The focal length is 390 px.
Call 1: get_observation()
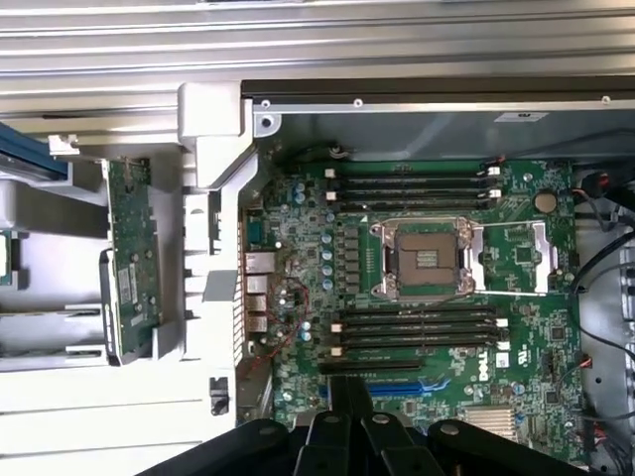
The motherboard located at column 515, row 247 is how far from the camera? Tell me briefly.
36.2 cm.

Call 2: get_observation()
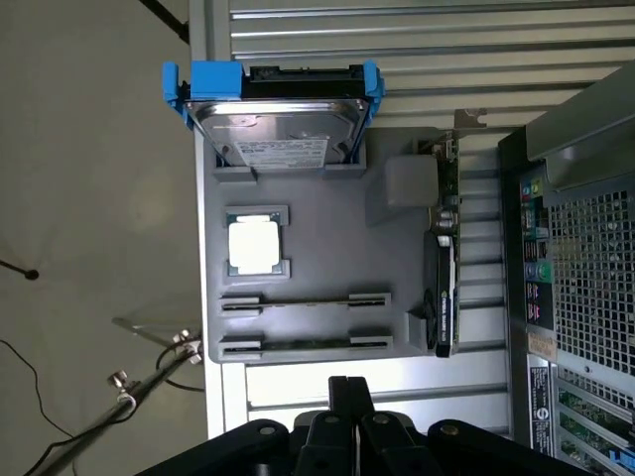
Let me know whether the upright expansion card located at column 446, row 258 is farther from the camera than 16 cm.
yep

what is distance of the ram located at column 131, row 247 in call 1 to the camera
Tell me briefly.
Close to 30.7 cm.

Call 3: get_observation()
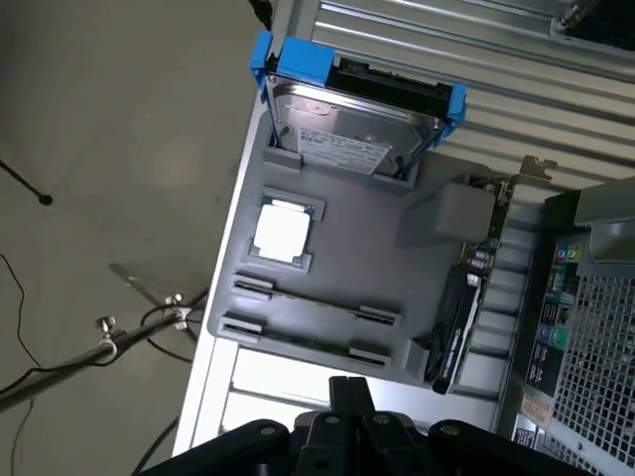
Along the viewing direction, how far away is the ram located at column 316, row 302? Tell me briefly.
The camera is 33.3 cm from the ram located at column 316, row 302.

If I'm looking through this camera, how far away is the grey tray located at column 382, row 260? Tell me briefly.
That's 34.8 cm.

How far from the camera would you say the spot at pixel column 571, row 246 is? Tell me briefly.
Looks like 32.0 cm.

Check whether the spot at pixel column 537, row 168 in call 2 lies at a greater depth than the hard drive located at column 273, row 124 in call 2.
yep

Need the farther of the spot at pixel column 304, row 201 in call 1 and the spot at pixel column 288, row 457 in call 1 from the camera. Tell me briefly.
That would be the spot at pixel column 304, row 201 in call 1.

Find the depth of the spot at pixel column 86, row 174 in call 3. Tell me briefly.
121.6 cm.

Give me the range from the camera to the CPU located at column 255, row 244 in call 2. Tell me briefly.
Its depth is about 33.5 cm.

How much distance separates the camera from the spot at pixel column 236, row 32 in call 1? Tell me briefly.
Looks like 38.4 cm.

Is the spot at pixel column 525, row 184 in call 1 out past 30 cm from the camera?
yep

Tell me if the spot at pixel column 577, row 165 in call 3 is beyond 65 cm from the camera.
nope

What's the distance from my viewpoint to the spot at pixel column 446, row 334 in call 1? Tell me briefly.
Estimated at 35.5 cm.

